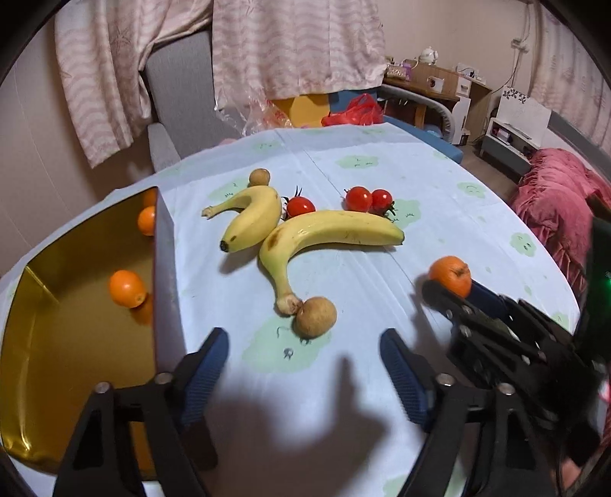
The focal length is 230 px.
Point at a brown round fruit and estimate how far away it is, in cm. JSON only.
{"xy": [316, 316], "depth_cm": 15.4}
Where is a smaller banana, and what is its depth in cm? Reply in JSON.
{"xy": [252, 218], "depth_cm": 18.3}
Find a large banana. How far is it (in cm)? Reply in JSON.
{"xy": [328, 237], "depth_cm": 20.5}
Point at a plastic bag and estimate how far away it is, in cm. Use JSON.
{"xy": [263, 110], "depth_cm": 56.0}
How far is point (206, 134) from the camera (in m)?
0.76
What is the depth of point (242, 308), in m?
0.18
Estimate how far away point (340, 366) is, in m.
0.15
